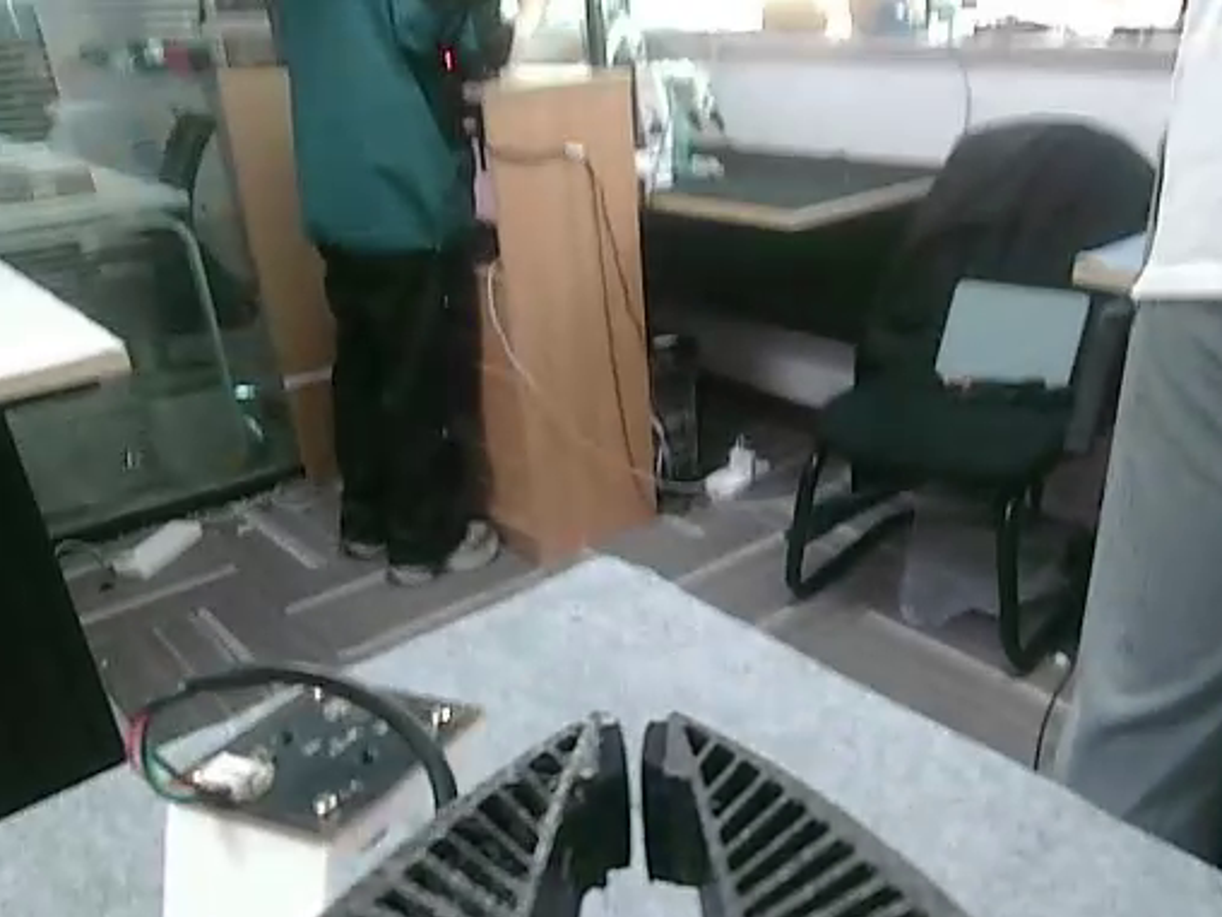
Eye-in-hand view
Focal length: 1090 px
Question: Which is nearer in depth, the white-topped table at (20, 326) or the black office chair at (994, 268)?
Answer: That would be the white-topped table.

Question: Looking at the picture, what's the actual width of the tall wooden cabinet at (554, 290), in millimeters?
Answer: I'd estimate 285 mm.

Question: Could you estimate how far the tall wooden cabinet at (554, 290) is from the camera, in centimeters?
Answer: It's about 179.4 cm away.

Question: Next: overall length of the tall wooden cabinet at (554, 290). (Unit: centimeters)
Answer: I'd put the tall wooden cabinet at (554, 290) at 80.5 cm.

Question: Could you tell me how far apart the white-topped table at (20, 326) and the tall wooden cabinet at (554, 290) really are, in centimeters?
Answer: Close to 83.2 cm.

